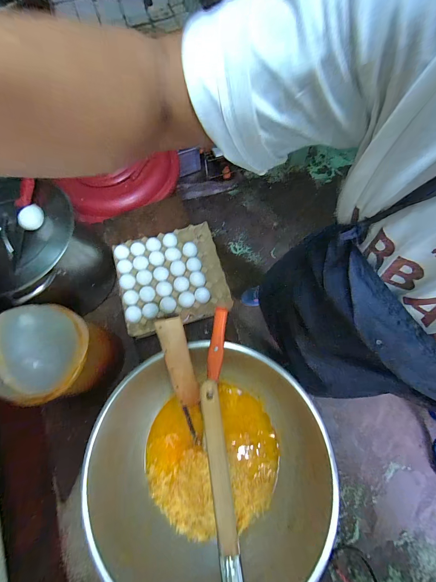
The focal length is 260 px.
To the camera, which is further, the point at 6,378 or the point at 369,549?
the point at 369,549

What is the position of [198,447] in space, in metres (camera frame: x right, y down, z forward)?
(-0.047, 0.371, 0.610)

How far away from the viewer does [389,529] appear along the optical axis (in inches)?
42.00

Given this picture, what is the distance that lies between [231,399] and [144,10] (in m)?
1.663

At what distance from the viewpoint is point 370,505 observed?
1.097 metres

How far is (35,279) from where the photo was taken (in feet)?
1.762

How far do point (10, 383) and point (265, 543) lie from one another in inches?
22.14

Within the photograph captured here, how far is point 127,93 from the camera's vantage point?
182mm

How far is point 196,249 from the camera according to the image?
0.734 meters

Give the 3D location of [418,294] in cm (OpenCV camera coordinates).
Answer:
(15.7, 0.3, 20.1)

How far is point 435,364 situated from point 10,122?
0.318 meters

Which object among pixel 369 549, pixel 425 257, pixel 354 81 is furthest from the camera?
pixel 369 549

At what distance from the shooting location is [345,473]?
1.139 m

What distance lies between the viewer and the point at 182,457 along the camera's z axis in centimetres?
59.6

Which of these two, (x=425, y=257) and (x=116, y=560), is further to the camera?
(x=116, y=560)

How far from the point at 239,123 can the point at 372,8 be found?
8.8 centimetres

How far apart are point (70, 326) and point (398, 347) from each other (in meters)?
0.526

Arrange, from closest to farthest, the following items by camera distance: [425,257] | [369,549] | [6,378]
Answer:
1. [425,257]
2. [6,378]
3. [369,549]

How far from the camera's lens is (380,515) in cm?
108.5

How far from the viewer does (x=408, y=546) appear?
1.039m

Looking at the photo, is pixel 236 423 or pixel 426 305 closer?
pixel 426 305

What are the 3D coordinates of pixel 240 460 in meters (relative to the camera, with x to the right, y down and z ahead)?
(0.052, 0.386, 0.586)

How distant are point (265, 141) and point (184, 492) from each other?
2.231 feet
